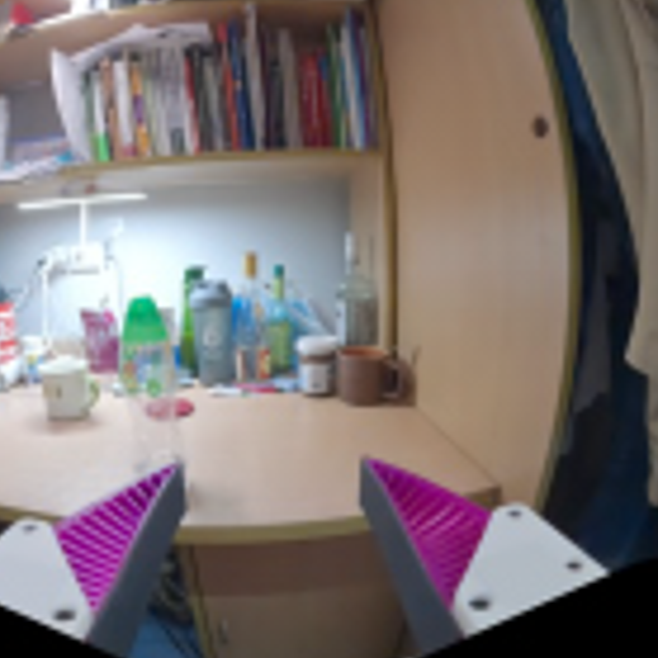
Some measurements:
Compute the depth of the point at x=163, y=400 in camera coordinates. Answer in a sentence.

The depth of the point at x=163, y=400 is 408 millimeters.

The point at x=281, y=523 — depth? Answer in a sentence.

The camera is separated from the point at x=281, y=523 by 393 millimeters.

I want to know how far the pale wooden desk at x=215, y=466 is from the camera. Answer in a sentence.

In camera coordinates, the pale wooden desk at x=215, y=466 has a depth of 508 millimeters.

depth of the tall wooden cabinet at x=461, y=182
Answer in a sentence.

The distance from the camera to the tall wooden cabinet at x=461, y=182 comes out to 523 millimeters.

